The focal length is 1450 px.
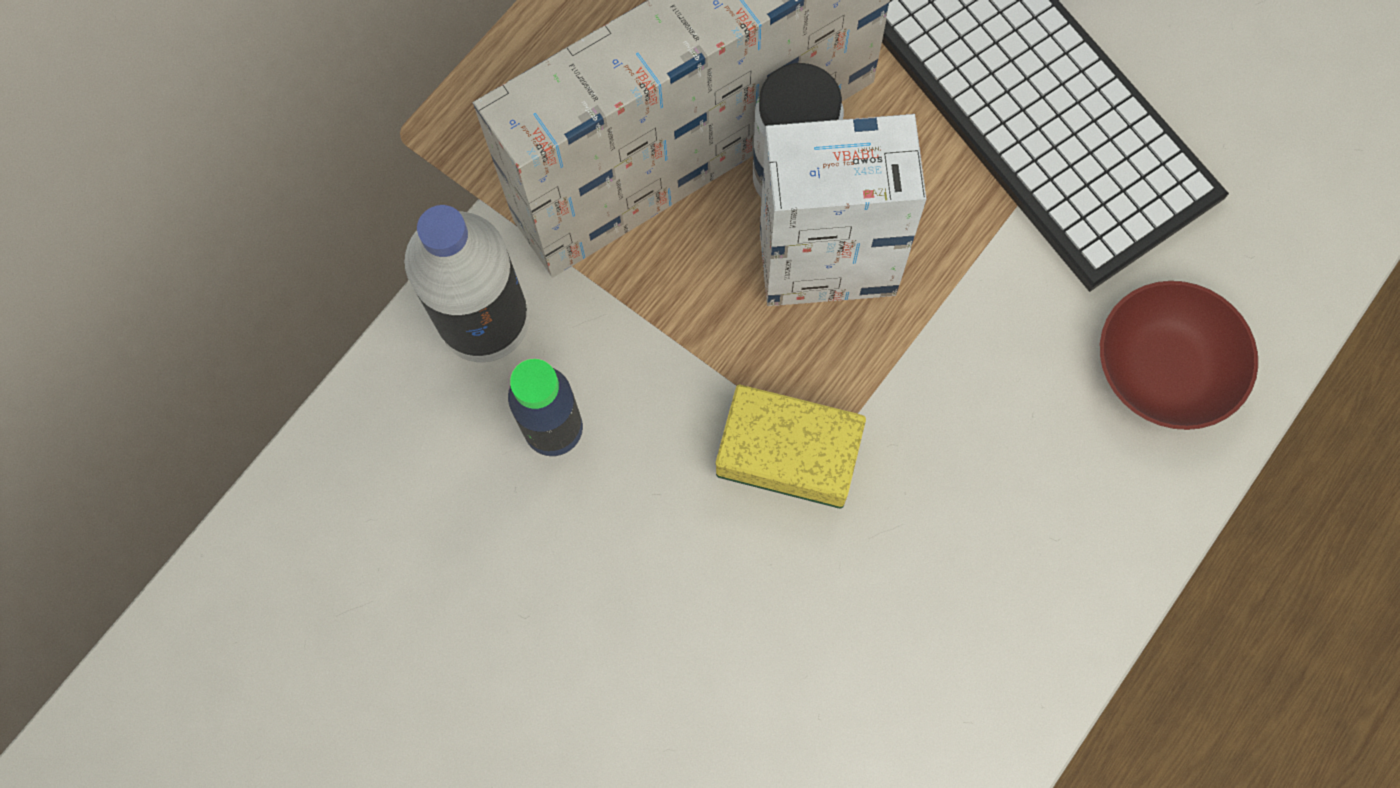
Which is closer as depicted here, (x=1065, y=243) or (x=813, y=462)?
(x=813, y=462)

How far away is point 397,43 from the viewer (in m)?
1.566

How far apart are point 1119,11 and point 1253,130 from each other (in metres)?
0.140

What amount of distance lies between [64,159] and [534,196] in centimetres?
51.6

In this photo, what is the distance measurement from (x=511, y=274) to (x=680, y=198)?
171mm

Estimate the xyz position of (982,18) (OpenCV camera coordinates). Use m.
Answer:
(0.218, -0.290, 1.116)

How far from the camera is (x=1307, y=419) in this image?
1950mm

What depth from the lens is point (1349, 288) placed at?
106.5 cm

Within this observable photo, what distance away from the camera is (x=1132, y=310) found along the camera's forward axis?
41.06 inches

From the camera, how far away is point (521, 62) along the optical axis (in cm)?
113.1

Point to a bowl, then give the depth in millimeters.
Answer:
(1179, 355), 1047 millimeters

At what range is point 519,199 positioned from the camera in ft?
3.227

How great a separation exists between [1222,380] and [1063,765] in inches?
11.68

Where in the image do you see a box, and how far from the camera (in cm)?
(655, 110), 94.3 cm

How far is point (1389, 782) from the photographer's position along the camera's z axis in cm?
181.0

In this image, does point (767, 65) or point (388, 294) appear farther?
point (388, 294)

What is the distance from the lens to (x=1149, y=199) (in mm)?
1069

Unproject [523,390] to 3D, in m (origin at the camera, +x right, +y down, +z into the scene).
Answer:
(-0.114, -0.002, 0.935)

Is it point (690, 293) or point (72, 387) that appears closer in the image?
point (690, 293)
